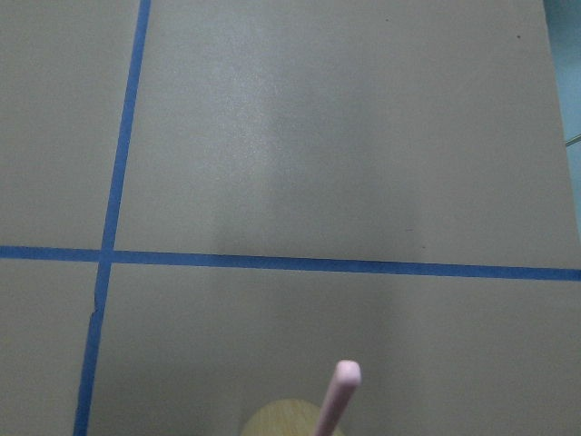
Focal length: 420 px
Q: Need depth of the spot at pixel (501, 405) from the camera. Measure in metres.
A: 0.329 metres
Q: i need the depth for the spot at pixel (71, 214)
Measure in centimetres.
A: 34.6 centimetres
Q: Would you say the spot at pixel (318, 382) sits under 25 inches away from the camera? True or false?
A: true
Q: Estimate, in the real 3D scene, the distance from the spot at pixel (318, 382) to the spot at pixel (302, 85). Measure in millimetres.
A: 258 millimetres
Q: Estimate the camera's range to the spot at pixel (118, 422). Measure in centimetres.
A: 30.9 centimetres
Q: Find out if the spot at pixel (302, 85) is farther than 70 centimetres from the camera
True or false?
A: false
